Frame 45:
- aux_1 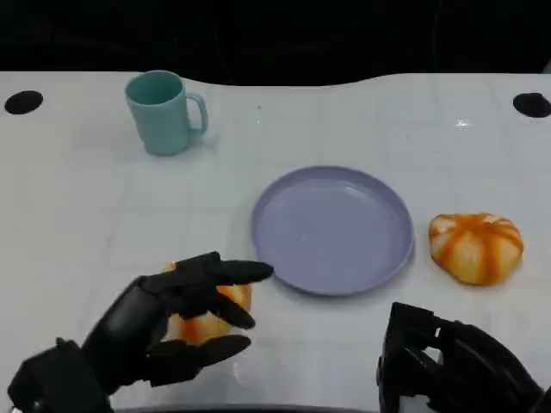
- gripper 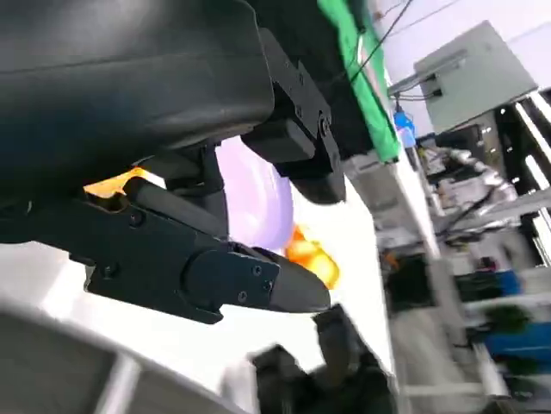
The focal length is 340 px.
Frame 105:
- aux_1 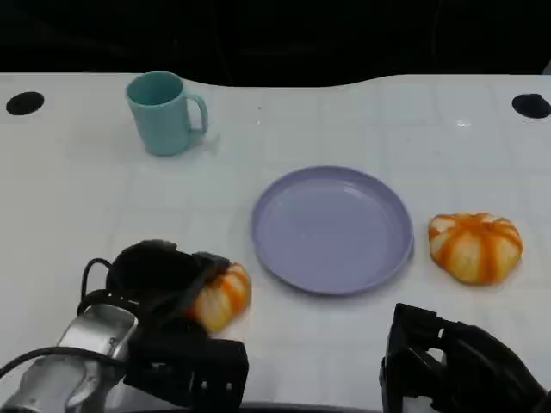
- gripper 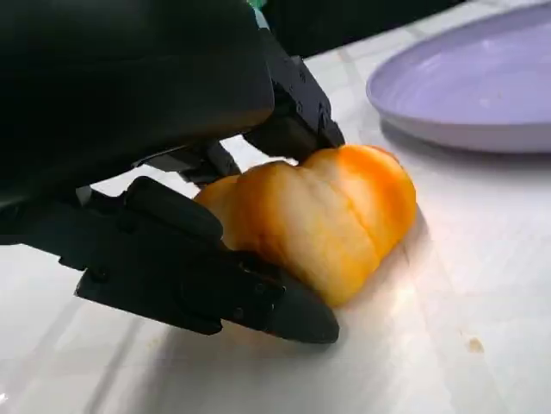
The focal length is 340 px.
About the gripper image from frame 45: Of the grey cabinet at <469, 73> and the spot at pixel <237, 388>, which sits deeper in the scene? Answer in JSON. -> {"result": "grey cabinet at <469, 73>"}
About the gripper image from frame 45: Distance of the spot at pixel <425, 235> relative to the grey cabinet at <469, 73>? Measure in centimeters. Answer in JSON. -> {"result_cm": 68.2}
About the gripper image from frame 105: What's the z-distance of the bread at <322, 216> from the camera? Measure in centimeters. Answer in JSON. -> {"result_cm": 11.5}
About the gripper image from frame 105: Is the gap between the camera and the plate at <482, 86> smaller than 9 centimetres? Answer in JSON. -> {"result": false}
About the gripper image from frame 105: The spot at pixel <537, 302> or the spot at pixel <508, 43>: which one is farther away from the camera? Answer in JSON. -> {"result": "spot at pixel <508, 43>"}
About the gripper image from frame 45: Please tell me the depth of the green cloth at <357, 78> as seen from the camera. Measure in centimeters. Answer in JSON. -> {"result_cm": 90.4}
